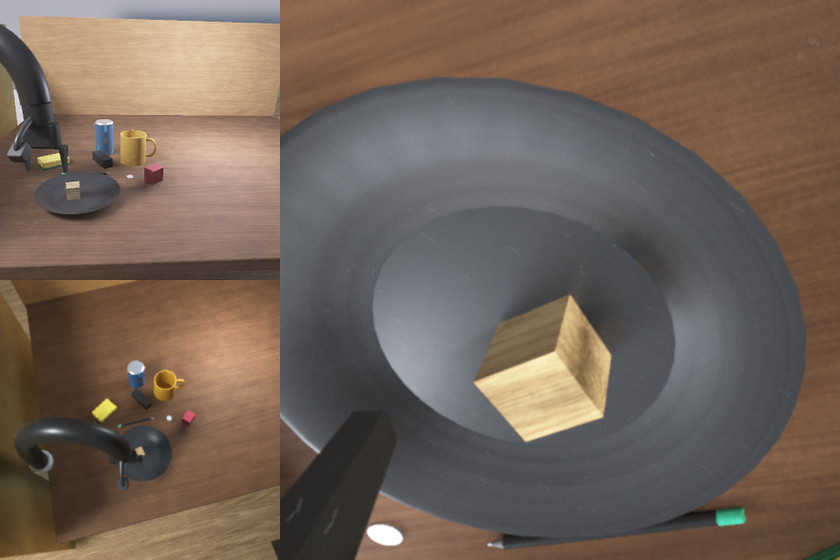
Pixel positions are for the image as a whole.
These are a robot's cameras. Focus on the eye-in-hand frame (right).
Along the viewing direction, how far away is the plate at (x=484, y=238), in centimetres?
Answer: approx. 19.5 cm
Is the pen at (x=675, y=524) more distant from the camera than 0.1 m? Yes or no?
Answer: yes
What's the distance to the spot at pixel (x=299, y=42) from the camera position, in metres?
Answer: approx. 0.173 m
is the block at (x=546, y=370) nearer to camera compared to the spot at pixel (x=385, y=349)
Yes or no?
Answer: yes
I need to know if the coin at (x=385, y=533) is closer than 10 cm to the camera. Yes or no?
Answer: no
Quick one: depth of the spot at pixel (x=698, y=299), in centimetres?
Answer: approx. 18.8 cm
